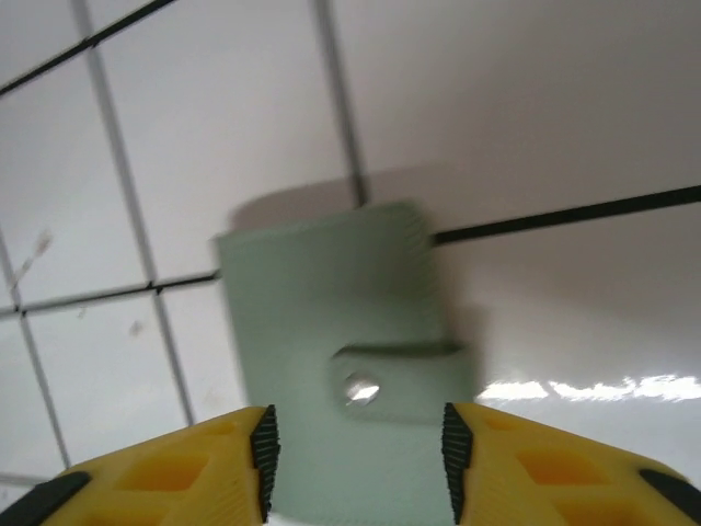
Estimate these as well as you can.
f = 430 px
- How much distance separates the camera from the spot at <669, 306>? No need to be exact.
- 4 inches
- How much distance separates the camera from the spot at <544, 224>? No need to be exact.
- 5 inches
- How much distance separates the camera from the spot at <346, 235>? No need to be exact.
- 5 inches
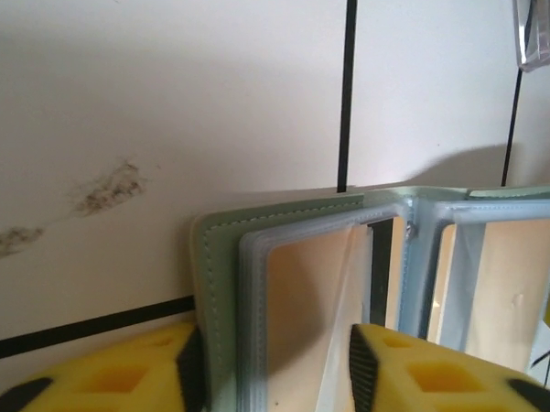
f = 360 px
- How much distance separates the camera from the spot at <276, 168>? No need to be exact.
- 4 inches
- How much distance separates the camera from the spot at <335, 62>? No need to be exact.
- 4 inches
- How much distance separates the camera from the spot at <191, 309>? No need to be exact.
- 4 inches
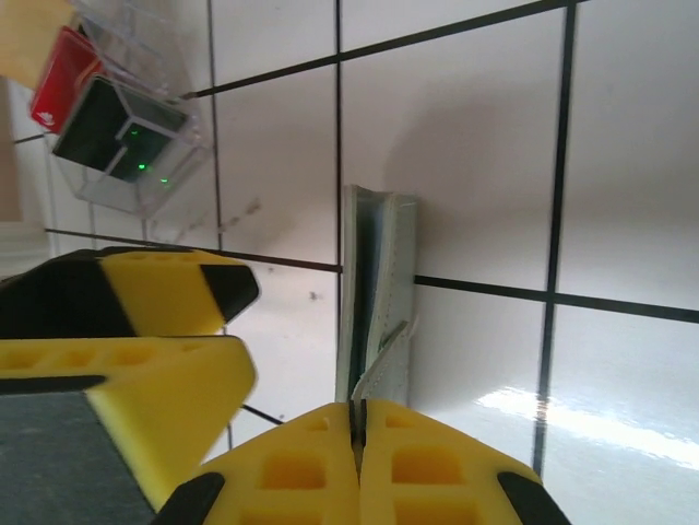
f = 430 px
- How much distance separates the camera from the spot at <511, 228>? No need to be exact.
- 6 inches
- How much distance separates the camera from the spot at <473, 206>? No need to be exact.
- 7 inches
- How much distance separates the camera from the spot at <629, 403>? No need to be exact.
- 6 inches
